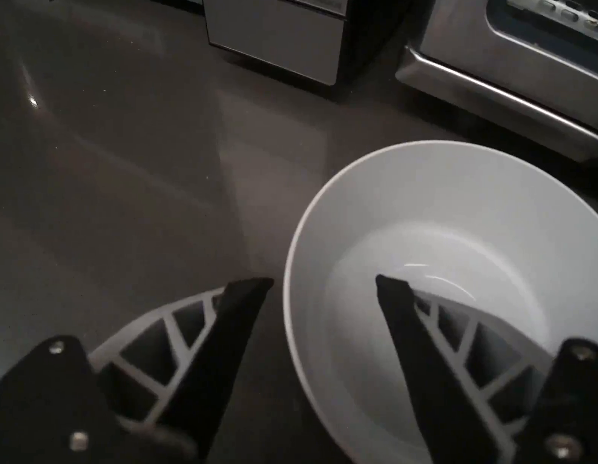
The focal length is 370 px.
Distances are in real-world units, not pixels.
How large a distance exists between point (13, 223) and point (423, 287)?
186 mm

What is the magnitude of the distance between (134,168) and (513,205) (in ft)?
0.566

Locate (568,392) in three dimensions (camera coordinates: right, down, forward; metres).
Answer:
(0.048, 0.030, 0.060)

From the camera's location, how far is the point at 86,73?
8.36 inches

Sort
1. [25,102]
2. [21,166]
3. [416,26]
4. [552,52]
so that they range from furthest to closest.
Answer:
[25,102], [21,166], [416,26], [552,52]

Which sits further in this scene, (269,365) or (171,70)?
(171,70)

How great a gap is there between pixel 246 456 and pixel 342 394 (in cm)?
3.9

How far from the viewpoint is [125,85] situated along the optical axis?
20.7cm

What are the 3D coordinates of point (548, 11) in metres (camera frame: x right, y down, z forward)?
(0.125, -0.109, 0.153)

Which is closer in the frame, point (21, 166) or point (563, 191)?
point (563, 191)

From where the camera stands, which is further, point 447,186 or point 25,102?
point 25,102

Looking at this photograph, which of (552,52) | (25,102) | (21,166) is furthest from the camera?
(25,102)

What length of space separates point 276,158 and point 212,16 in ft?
0.297

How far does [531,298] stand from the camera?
0.469 ft

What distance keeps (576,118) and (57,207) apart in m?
0.233

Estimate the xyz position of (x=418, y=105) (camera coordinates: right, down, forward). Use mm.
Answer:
(71, -75, 207)

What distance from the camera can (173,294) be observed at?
14.9cm

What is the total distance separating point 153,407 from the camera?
6.7cm

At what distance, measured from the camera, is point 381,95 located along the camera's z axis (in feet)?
0.691

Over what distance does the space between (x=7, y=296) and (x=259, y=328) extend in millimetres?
107

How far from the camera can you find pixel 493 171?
0.440 feet

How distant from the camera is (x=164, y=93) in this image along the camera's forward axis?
0.205m

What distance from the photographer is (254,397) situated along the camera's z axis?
0.436 ft
